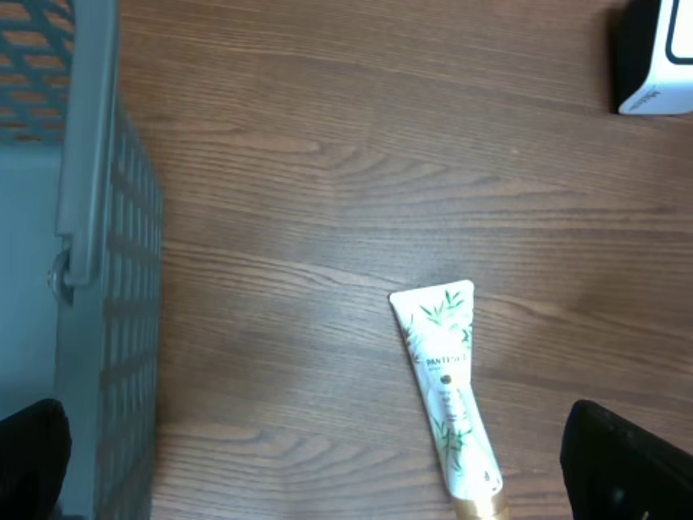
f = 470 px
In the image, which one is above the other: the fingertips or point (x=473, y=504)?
the fingertips
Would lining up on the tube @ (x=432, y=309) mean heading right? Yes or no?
yes
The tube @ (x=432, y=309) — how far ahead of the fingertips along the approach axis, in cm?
approximately 30.1 centimetres
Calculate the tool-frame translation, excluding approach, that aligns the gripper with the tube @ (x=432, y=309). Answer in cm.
11.6 centimetres right, 16.1 centimetres down
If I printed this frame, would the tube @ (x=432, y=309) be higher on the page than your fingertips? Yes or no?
yes
